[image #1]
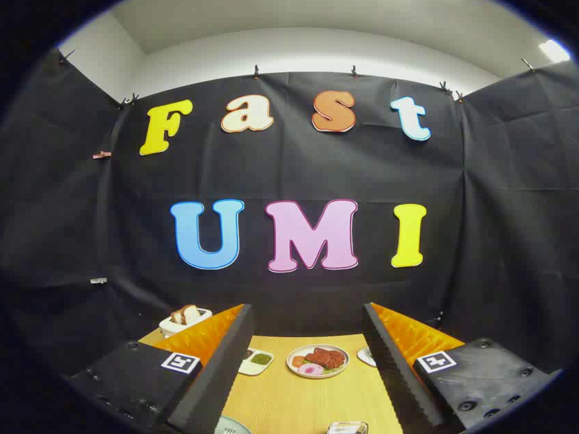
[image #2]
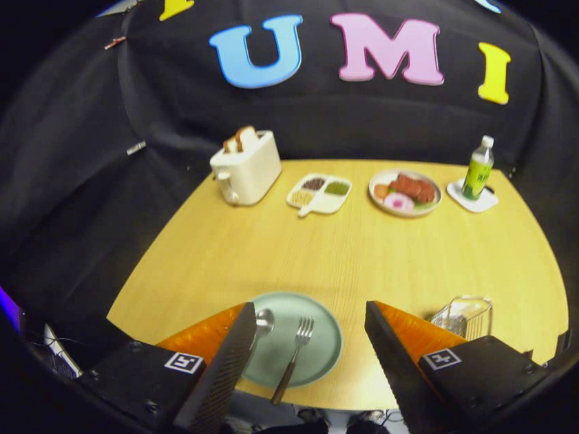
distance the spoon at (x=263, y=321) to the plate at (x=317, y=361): 122mm.
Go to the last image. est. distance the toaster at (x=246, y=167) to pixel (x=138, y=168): 678mm.
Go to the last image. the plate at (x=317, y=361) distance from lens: 284mm.
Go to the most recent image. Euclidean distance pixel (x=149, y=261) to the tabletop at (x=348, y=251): 534mm.
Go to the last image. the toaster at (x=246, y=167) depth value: 586mm.
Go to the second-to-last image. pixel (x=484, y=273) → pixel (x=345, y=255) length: 698mm.
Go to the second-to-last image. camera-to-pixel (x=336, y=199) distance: 900mm.
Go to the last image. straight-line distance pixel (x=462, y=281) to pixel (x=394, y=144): 611mm.
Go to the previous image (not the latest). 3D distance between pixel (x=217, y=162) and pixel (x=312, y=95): 569mm.
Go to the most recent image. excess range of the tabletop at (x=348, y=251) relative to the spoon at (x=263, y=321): 110mm.
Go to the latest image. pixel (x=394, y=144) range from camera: 733mm.
